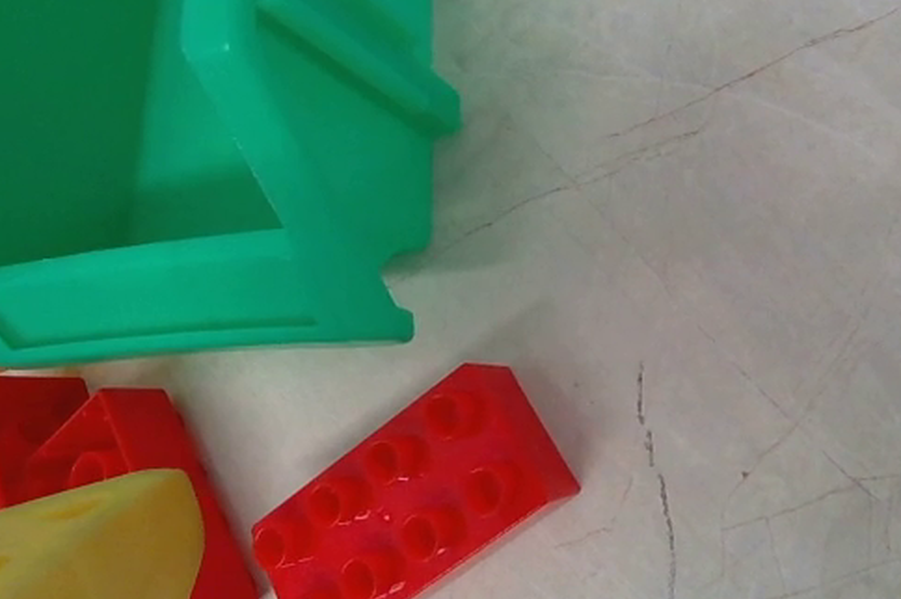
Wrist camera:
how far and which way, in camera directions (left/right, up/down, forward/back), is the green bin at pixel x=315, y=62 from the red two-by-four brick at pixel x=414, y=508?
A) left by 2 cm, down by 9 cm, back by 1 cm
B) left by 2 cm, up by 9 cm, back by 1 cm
B
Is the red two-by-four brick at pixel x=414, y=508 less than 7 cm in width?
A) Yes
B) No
A
